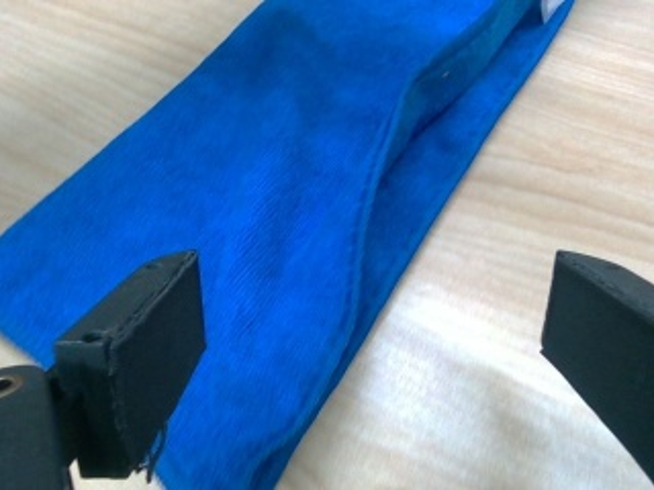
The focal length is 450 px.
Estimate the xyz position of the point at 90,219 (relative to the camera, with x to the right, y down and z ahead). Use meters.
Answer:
(-0.099, -0.011, 0.188)

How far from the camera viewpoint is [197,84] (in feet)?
0.736

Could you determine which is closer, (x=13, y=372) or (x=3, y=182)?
(x=13, y=372)

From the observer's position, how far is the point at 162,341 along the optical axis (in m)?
0.078

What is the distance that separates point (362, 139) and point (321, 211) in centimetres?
3.9

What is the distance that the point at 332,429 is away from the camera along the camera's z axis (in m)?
0.131

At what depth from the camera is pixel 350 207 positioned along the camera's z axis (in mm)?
170

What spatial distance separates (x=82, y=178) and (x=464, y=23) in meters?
0.193

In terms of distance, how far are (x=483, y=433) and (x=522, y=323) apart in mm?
36

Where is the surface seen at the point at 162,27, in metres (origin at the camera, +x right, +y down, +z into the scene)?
(-0.097, -0.129, 0.263)

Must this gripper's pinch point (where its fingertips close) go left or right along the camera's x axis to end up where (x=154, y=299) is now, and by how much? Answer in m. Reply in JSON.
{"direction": "left", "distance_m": 0.040}

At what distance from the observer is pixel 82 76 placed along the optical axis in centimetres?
24.9

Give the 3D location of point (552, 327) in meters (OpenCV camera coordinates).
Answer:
(0.048, 0.018, 0.093)

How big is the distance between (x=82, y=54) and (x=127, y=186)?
0.123 m

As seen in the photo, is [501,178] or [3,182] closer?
[501,178]

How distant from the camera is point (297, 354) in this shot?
0.143 meters

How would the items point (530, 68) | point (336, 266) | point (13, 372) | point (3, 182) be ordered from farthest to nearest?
point (3, 182) → point (530, 68) → point (336, 266) → point (13, 372)

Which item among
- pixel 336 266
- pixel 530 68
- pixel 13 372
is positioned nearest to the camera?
pixel 13 372

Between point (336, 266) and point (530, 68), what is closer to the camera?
point (336, 266)

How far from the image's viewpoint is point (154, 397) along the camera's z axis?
0.248 ft

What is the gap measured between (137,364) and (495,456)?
10.0 cm

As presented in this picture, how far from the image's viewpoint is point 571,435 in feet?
0.395

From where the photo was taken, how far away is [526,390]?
128 mm

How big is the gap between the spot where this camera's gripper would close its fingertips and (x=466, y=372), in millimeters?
50

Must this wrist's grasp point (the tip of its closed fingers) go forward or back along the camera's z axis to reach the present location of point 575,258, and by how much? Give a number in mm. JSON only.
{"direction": "back", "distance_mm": 24}

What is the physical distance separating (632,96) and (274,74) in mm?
158

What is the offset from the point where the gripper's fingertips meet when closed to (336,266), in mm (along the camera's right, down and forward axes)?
(-7, 1, 45)
